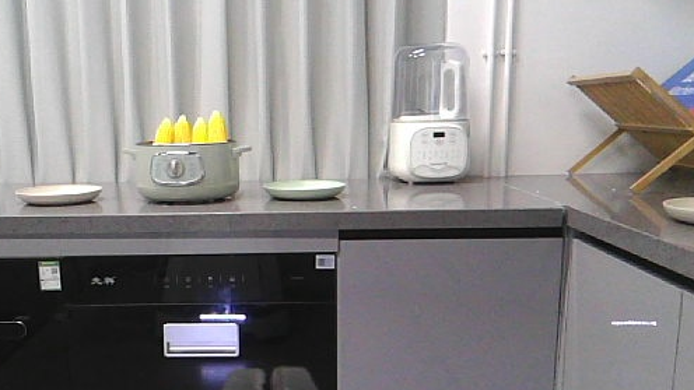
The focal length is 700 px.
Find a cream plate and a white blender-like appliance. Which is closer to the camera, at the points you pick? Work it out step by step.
Cream plate: at (290, 190), depth ≈ 157.0 cm
White blender-like appliance: at (430, 118), depth ≈ 181.4 cm
Depths: 157.0 < 181.4
Answer: cream plate
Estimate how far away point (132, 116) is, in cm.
199.2
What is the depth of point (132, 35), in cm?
195.5
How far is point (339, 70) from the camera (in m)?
1.972
